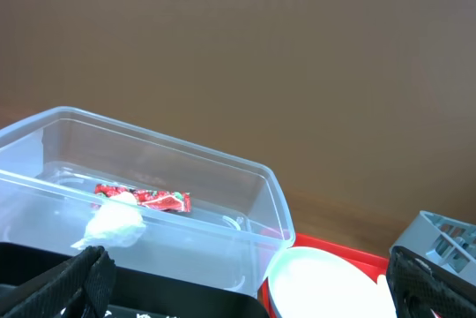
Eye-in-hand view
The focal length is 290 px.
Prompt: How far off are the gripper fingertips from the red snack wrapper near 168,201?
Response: 355 mm

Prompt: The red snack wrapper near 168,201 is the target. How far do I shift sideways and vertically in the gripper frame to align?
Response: 123 mm left / 172 mm down

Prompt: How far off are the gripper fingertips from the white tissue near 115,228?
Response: 210 mm

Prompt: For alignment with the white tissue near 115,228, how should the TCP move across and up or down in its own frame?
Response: 124 mm left / 100 mm down

